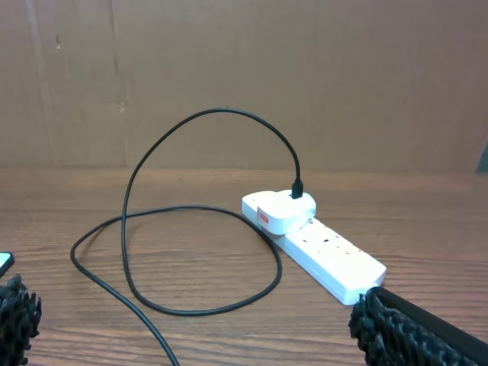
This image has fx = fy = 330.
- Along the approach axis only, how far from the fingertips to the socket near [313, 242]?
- About 24.5 centimeters.
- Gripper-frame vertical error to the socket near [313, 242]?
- Go 15.0 centimeters down.
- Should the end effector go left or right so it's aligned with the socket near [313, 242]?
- Easy: right.
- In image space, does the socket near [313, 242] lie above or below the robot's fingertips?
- The socket near [313, 242] appears above the robot's fingertips in the image.
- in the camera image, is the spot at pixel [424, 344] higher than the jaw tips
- No.
